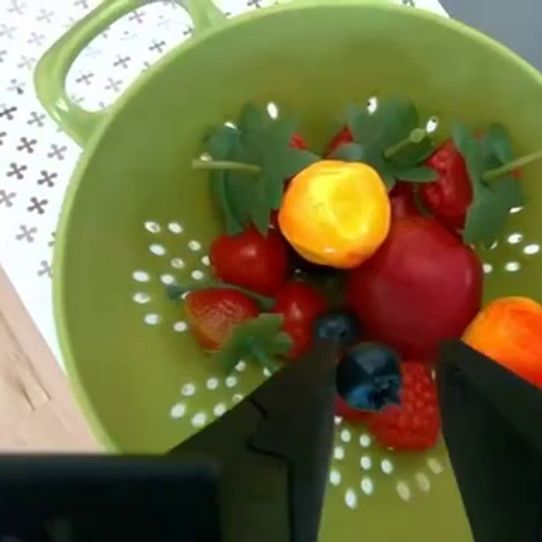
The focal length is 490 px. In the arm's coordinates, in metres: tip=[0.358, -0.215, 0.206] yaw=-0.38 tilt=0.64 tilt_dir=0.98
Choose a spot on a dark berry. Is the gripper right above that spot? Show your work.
Dark berry: pixel (371, 377)
Spot straight below the gripper: (376, 361)
Error right in the image ≈ -0.001 m
Error up in the image ≈ -0.004 m
Image right, in the arm's axes = (cos(yaw), sin(yaw)) = (cos(-0.38), sin(-0.38)) = (0.929, -0.371)
Image up, in the arm's axes = (-sin(yaw), cos(yaw)) = (0.371, 0.929)
Move = error right × image right + error up × image up = -0.001 × (0.929, -0.371) + (-0.004) × (0.371, 0.929) = (-0.002, -0.003) m
New position = tip + move = (0.358, -0.215) + (-0.002, -0.003) = (0.356, -0.218) m
Distance to move = √((-0.002)² + (-0.003)²) = 0.004 m
Lined up (within 0.02 m)? 0.004 < 0.02, so yes
